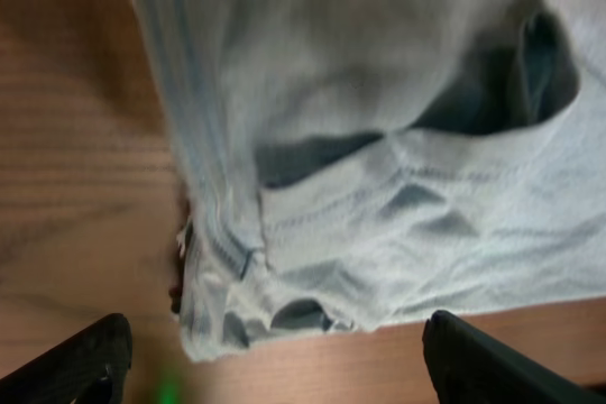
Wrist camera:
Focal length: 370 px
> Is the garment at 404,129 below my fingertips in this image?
no
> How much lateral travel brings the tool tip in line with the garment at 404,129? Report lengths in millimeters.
right 52 millimeters
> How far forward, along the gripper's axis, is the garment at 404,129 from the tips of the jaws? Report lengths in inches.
3.0 inches
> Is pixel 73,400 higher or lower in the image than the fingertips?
lower
